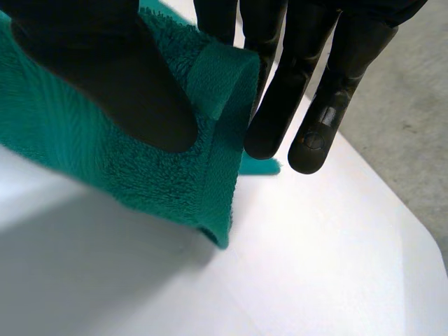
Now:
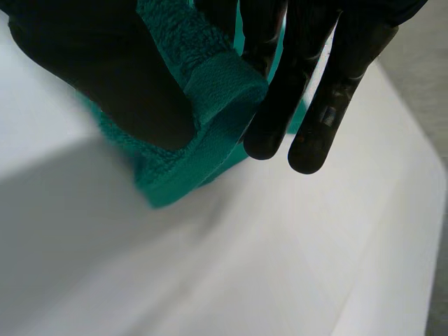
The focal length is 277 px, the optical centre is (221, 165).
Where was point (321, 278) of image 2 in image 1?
out of view
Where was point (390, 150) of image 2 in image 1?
[383, 229]
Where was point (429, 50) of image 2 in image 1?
[389, 123]
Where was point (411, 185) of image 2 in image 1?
[413, 266]
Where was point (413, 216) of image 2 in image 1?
[430, 308]
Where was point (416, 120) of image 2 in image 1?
[392, 189]
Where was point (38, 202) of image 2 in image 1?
out of view
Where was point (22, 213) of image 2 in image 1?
out of view
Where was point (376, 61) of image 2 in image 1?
[342, 136]
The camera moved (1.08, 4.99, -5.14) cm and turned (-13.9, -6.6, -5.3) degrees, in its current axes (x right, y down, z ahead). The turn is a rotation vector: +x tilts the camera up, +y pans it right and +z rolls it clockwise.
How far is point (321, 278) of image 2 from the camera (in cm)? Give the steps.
Same point in image 1: out of view, so can't triangulate
Estimated depth ≈ 25.8 cm
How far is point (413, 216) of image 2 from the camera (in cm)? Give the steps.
Same point in image 1: (430, 308)
Lens distortion: small
Without the rotation = (430, 308) rotated by (13.9, 6.6, 5.3) degrees = (448, 259)
Disparity in y = 259 - 216 = 43 px
Pixels from centre = 259 - 165 = 94 px
Depth = (focal length · move down - pixels from centre · move ahead) / disparity = (277 · 4.99 - 94 · (-5.14)) / 43 = (1382.23 - (-483.16)) / 43 = 1865.39 / 43 = 43.4 cm
